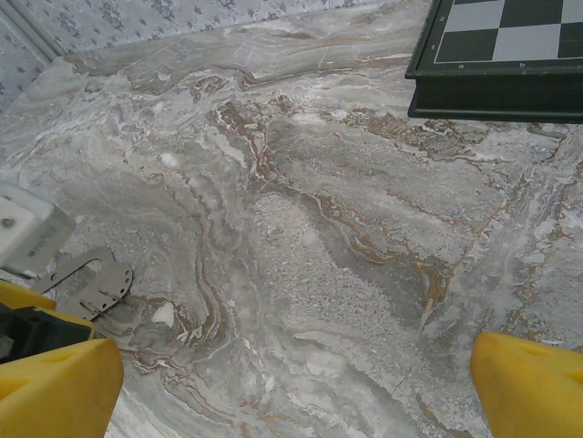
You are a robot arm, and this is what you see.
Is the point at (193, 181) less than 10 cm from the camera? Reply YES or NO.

NO

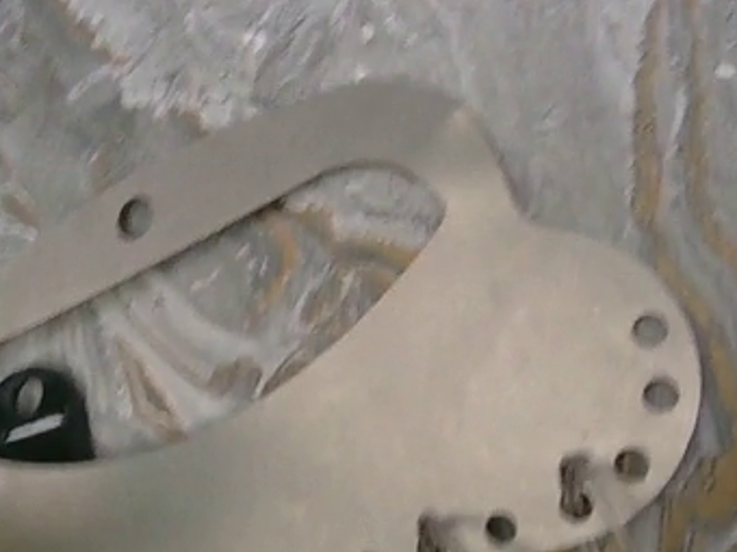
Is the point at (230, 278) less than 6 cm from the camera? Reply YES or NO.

NO

